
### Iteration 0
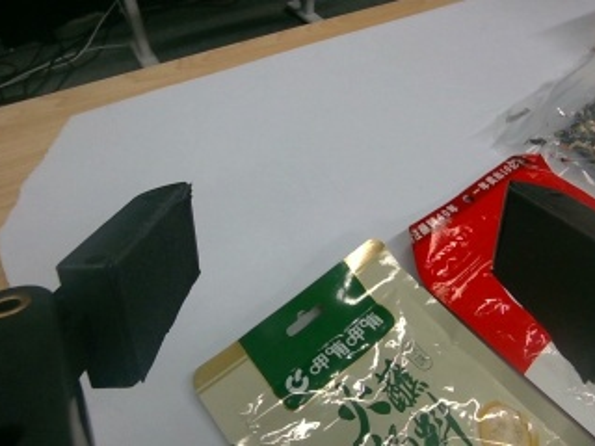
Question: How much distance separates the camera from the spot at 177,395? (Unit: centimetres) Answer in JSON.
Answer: {"result_cm": 20.0}

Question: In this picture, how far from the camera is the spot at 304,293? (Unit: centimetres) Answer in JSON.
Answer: {"result_cm": 22.8}

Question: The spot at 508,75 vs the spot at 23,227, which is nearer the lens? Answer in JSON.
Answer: {"result": "spot at 23,227"}

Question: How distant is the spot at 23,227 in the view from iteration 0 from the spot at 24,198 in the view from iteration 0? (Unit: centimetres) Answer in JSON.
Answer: {"result_cm": 2.9}

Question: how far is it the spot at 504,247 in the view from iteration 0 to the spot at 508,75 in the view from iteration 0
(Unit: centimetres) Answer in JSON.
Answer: {"result_cm": 36.5}


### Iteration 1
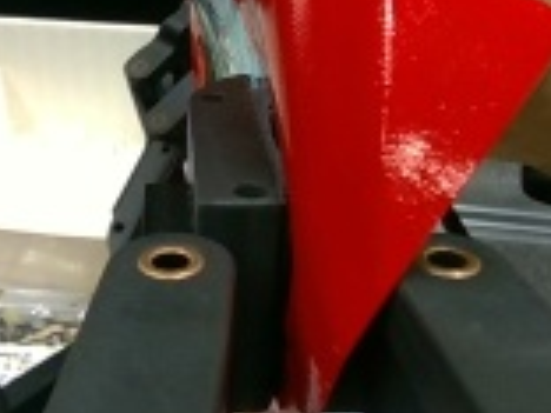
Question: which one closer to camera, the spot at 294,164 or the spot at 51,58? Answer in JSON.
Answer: {"result": "spot at 294,164"}

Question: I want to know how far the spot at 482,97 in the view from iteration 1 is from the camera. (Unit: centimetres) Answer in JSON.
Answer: {"result_cm": 7.5}

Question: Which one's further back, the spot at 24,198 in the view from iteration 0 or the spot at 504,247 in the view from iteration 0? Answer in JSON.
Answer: {"result": "spot at 24,198 in the view from iteration 0"}

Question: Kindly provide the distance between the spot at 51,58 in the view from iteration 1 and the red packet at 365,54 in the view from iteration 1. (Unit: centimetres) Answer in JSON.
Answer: {"result_cm": 41.4}

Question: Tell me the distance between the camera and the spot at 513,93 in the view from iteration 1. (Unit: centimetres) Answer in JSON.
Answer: {"result_cm": 7.5}

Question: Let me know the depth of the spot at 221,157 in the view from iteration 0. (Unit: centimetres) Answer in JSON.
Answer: {"result_cm": 31.2}

